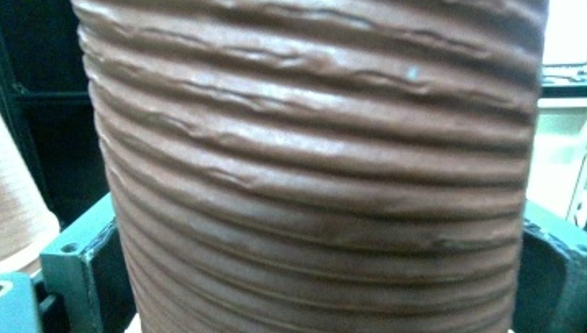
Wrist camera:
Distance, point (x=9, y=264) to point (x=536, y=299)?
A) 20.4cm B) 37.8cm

A) 20.4cm

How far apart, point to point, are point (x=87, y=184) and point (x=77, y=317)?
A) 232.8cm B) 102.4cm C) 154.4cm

C) 154.4cm

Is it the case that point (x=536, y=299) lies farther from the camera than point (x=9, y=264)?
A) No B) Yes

A) No

